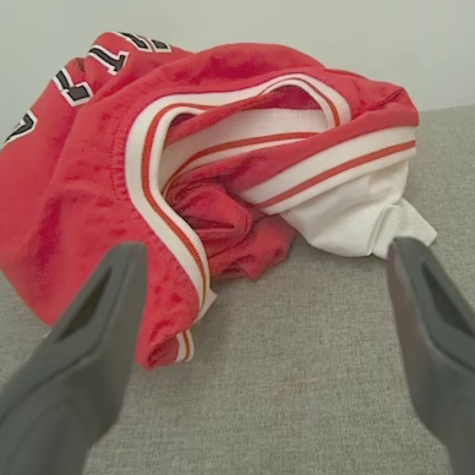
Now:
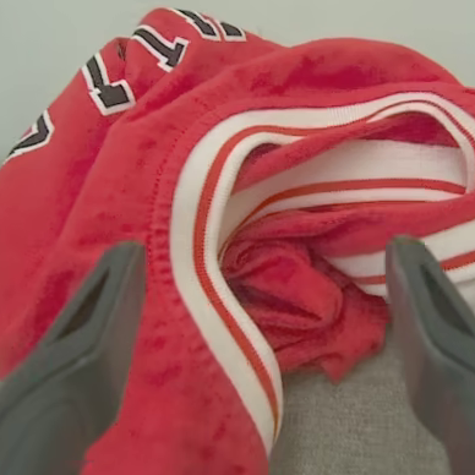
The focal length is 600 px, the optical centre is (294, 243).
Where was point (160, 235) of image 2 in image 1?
[119, 172]
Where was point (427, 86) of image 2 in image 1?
[299, 69]
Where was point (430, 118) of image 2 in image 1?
[300, 90]
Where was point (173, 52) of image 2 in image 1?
[117, 61]
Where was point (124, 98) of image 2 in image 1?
[85, 94]
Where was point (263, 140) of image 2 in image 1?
[183, 111]
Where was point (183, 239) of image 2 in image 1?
[134, 175]
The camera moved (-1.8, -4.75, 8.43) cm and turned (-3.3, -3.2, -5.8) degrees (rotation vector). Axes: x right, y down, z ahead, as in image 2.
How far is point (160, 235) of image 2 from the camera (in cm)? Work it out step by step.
Same point in image 1: (119, 172)
Lens distortion: small
Corrected for the turn = (119, 172) rotated by (3.3, 3.2, 5.8) degrees = (163, 122)
Disparity in y = 122 - 235 = -113 px
Pixels from centre = 122 - 243 = -121 px
Depth = (focal length * move down - pixels from centre * move ahead) / disparity = (600 * (-4.75) - (-121) * 8.43) / (-113) = (-2850 - (-1020.03)) / (-113) = -1829.97 / (-113) = 16.2 cm
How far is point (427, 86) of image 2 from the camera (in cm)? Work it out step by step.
Same point in image 1: (299, 69)
Lens distortion: small
Corrected for the turn = (299, 69) rotated by (3.3, 3.2, 5.8) degrees = (353, 33)
Disparity in x = 353 - 427 = -74 px
Pixels from centre = 353 - 294 = 59 px
Depth = (focal length * move right - pixels from centre * move ahead) / disparity = (600 * (-1.8) - 59 * 8.43) / (-74) = (-1080 - 497.37) / (-74) = -1577.37 / (-74) = 21.3 cm
